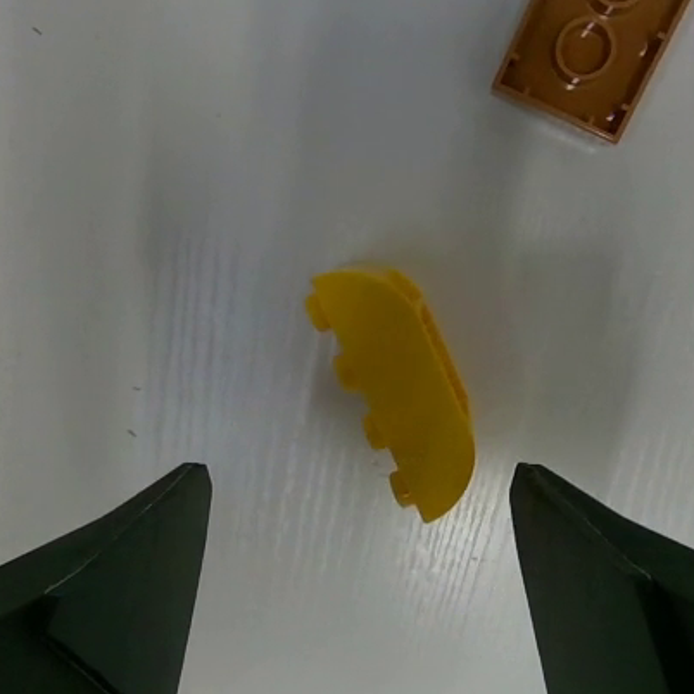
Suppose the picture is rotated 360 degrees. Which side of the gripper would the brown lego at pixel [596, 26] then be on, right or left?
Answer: right
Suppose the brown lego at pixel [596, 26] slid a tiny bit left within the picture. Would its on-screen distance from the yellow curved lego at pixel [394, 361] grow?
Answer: no
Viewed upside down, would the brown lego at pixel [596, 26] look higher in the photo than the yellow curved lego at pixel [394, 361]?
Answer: no
